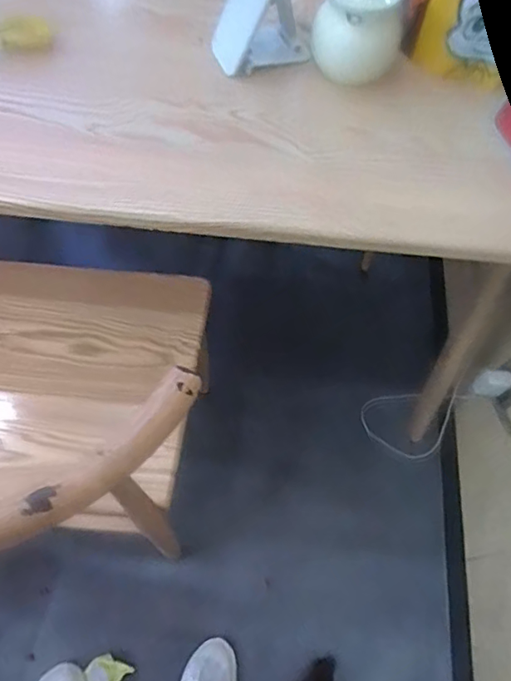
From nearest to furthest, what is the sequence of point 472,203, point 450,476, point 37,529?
point 37,529 → point 472,203 → point 450,476

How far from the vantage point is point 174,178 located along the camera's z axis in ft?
1.965

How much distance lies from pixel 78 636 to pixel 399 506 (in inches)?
26.62

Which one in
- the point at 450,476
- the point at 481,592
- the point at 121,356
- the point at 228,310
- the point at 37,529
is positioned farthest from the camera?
the point at 228,310

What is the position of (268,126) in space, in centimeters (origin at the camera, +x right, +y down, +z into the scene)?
(1.6, -25.5, 64.3)

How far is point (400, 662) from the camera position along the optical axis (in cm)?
104.0

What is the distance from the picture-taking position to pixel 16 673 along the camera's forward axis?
3.302ft

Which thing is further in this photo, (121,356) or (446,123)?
(121,356)

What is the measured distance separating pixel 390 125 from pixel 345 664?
3.199ft

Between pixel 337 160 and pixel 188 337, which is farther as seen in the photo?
pixel 188 337

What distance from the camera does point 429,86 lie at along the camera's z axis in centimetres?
67.1

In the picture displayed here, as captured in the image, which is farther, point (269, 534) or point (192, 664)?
point (269, 534)

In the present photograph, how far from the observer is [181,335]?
87.3 centimetres

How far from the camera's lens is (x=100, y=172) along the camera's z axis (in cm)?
60.5

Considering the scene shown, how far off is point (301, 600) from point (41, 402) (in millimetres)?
639

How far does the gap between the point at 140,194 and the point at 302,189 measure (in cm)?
17.7

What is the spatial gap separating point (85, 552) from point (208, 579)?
250 mm

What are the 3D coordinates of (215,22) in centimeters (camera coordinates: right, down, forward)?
(-5.1, -40.7, 68.8)

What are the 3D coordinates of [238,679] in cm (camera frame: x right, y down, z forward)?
(-3.3, 63.8, 102.8)

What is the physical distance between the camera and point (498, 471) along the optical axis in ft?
3.105

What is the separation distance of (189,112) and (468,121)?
334mm

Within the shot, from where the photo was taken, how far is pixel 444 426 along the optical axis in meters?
1.127

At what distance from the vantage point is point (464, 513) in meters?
1.039
